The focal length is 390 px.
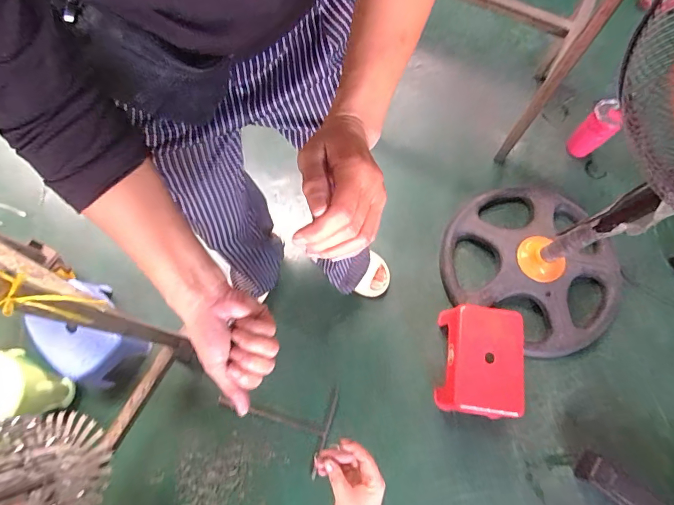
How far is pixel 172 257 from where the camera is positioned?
0.353 metres

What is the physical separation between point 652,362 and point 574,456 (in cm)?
43.2

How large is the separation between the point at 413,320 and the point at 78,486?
0.834 meters

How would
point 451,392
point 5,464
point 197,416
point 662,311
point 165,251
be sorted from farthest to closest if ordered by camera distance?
point 662,311 > point 197,416 > point 451,392 > point 5,464 > point 165,251

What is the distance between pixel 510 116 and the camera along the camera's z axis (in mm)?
1407

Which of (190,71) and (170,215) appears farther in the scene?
(190,71)

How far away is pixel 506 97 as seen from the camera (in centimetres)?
146.0

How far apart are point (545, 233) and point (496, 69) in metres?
0.758

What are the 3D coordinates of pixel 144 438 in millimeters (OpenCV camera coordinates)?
(-494, 475, 1006)

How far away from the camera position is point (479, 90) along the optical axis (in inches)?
59.12

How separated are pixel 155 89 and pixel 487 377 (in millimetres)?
880

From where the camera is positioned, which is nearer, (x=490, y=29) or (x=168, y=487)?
(x=168, y=487)

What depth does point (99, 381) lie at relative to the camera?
95.2 centimetres

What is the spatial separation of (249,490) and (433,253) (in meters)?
0.796

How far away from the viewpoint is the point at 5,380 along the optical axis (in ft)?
3.074

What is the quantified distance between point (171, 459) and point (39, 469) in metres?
0.494

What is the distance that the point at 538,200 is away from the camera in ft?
3.884

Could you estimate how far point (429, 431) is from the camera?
102.3 centimetres

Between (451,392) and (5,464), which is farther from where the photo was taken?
(451,392)

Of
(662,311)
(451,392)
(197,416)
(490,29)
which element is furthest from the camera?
(490,29)

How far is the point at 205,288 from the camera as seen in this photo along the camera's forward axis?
36.5 cm

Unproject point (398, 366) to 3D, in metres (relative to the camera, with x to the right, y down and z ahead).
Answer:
(0.172, 0.318, 1.103)

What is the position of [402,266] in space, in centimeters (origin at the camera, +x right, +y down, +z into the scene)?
(19.8, 4.3, 120.1)
